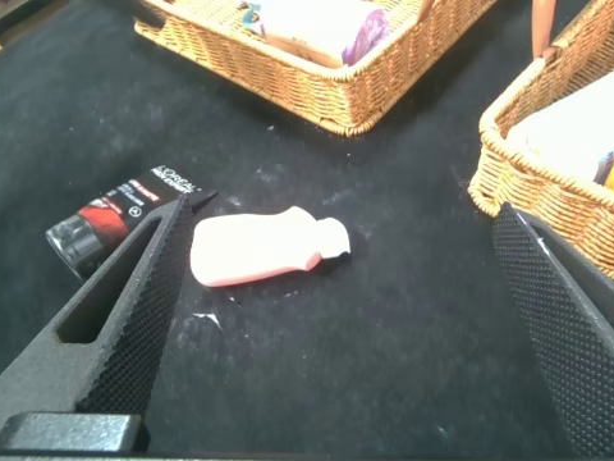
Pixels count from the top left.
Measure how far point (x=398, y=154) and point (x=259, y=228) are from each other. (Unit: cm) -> Around 13.5 cm, point to point.
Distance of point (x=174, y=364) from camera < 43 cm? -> Yes.
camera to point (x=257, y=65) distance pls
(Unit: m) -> Depth: 0.393 m.
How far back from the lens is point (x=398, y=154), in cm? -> The camera is 35.1 cm from point (x=398, y=154).
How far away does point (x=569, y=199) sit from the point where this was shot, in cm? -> Somewhere near 24.0 cm.
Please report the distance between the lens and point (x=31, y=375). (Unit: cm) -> About 7.4 cm.
